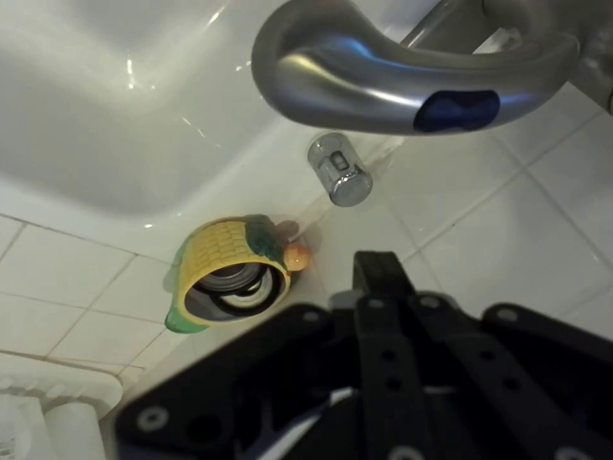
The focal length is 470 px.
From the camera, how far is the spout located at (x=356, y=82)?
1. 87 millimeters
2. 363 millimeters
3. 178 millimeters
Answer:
3
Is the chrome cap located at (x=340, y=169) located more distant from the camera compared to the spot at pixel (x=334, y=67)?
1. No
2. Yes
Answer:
2
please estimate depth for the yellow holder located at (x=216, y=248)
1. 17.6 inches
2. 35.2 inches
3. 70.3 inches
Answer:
1
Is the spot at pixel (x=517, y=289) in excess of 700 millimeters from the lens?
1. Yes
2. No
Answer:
2
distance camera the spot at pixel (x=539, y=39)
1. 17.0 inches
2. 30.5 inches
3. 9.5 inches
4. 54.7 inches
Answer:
3
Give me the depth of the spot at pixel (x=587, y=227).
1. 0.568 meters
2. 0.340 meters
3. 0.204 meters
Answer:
2
